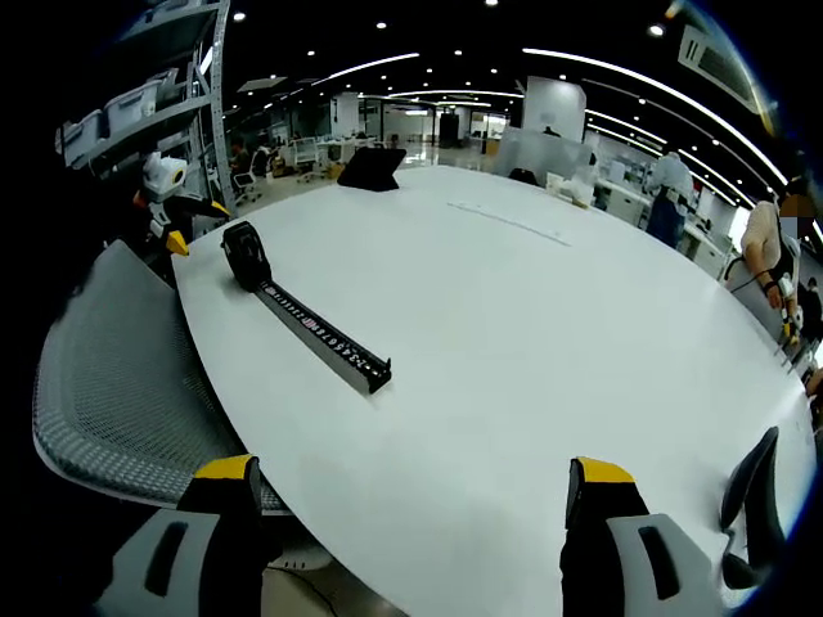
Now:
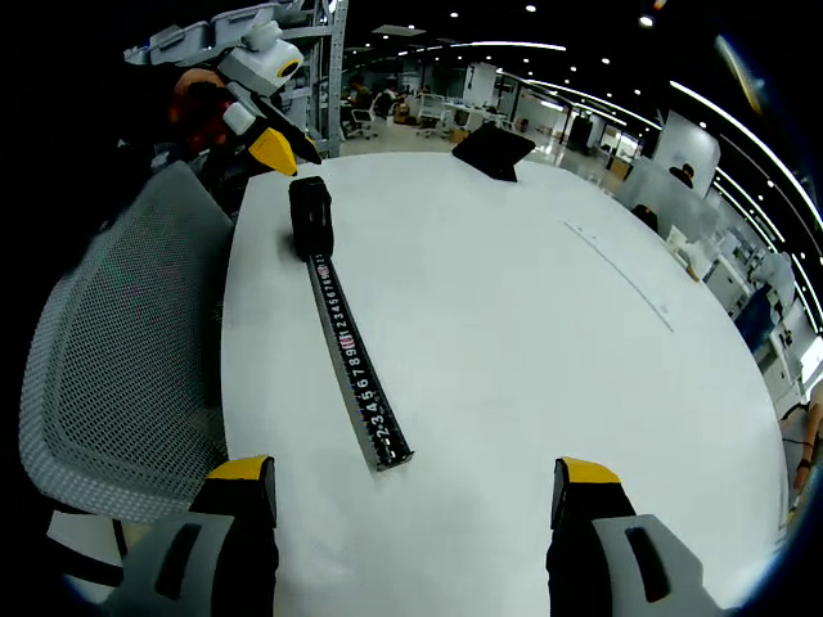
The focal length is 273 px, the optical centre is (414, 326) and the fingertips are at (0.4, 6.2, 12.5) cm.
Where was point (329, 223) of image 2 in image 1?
[264, 256]
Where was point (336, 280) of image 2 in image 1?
[285, 293]
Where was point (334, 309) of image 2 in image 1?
[296, 312]
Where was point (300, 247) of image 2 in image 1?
[244, 283]
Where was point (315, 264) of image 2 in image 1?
[263, 289]
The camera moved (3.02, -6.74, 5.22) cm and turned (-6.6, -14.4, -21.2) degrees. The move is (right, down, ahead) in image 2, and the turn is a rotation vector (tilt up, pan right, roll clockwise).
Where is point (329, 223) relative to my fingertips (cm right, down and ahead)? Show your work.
In image 1: (264, 256)
Lens distortion: too large to triangulate
Depth ≈ 27.8 cm
Right of the camera ≈ -9.4 cm
Down from the camera ≈ -11.5 cm
Offset = (right, down, depth) − fingertips = (-9.4, -11.5, 27.8) − (0.4, 6.2, 12.5) = (-9.8, -17.7, 15.3) cm
Is that point where the fingertips would close? no
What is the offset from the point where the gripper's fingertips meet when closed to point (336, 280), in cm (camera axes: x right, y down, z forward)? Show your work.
In image 1: (285, 293)
Lens distortion: too large to triangulate
Depth ≈ 25.9 cm
Right of the camera ≈ -7.7 cm
Down from the camera ≈ -4.5 cm
Offset = (right, down, depth) − fingertips = (-7.7, -4.5, 25.9) − (0.4, 6.2, 12.5) = (-8.1, -10.7, 13.4) cm
Is that point where the fingertips would close? no
